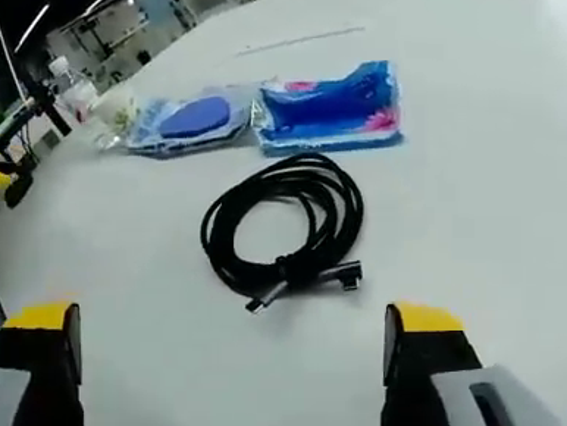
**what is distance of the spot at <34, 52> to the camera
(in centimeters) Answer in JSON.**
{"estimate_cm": 330.1}

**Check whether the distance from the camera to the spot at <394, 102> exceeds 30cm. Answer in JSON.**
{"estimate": false}

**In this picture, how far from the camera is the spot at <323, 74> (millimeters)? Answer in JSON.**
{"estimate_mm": 343}

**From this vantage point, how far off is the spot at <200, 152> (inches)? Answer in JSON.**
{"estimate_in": 12.7}

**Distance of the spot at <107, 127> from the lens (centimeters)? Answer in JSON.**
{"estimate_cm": 39.9}

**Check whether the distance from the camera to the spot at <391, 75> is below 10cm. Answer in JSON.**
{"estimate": false}

